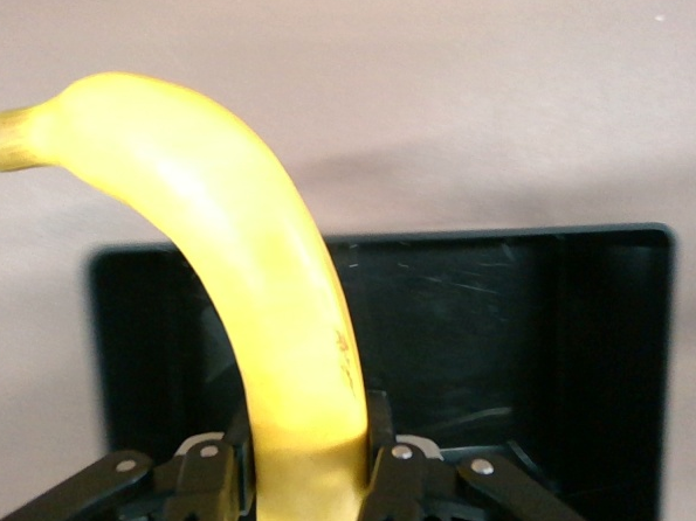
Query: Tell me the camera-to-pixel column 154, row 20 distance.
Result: 311 millimetres
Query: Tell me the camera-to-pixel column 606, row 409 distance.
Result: 310 millimetres
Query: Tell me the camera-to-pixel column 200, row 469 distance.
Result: 110 millimetres
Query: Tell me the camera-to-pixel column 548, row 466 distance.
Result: 365 millimetres
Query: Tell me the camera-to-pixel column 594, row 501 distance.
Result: 323 millimetres
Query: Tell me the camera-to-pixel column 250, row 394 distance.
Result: 122 millimetres
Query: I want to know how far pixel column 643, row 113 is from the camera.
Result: 342 millimetres
